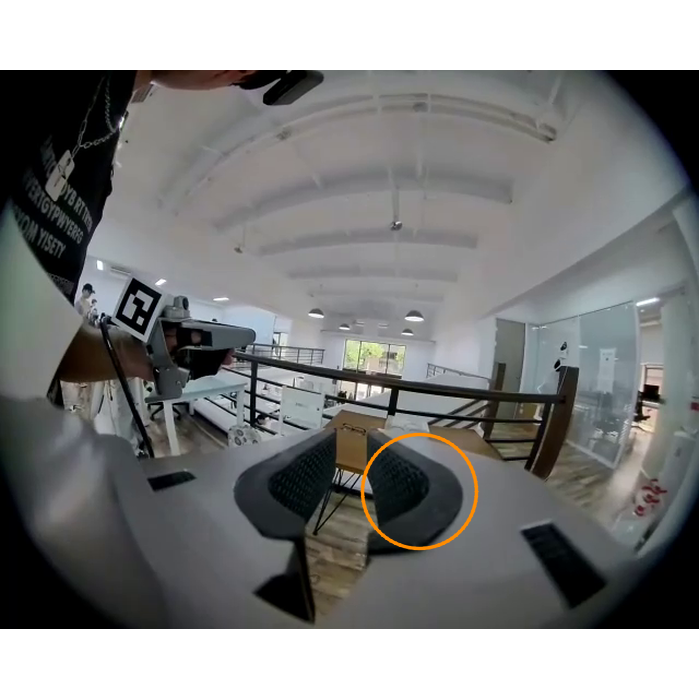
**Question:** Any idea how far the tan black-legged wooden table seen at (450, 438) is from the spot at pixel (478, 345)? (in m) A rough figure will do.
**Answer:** 3.4 m

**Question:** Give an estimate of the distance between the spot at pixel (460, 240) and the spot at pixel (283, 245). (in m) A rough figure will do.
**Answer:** 4.5 m

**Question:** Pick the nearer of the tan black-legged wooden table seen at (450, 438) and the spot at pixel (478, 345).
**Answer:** The tan black-legged wooden table seen at (450, 438)

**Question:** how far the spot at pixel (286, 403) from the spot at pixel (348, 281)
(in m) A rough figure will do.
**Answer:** 5.3 m

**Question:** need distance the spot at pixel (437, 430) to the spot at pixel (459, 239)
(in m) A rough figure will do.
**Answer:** 4.0 m

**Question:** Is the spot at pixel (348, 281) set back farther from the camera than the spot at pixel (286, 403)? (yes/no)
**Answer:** Yes

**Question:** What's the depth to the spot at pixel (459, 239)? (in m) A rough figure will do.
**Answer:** 2.9 m

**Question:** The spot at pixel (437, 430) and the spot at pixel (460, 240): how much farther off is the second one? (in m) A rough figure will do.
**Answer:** 1.9 m

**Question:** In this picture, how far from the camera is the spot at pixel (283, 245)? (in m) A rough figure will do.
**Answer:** 4.0 m

